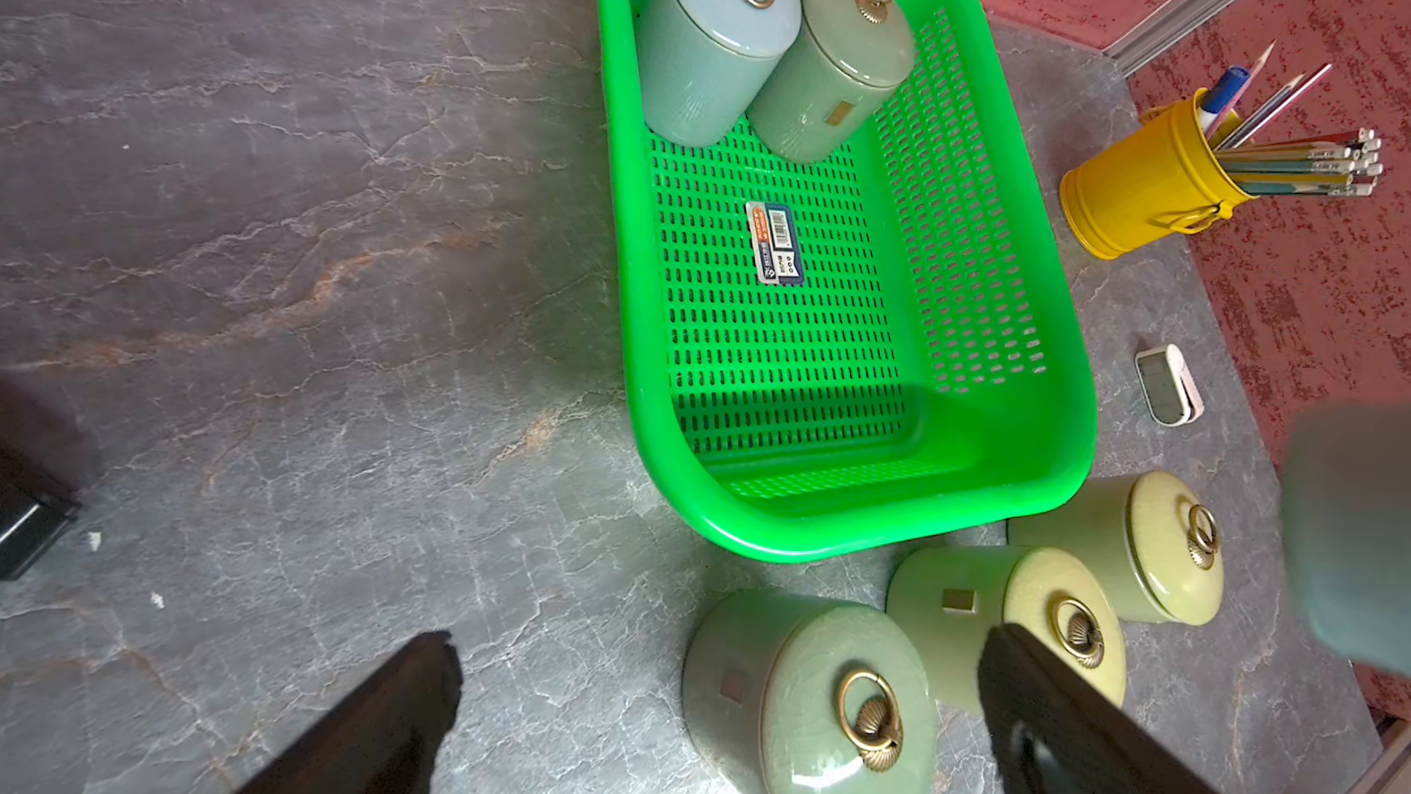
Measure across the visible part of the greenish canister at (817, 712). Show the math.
True size ≈ 10.9 cm
Edges: (683, 712), (937, 712)
Apparent size = 937 - 683 = 254 px
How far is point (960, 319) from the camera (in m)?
0.357
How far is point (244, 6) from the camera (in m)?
0.266
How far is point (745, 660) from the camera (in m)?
0.220
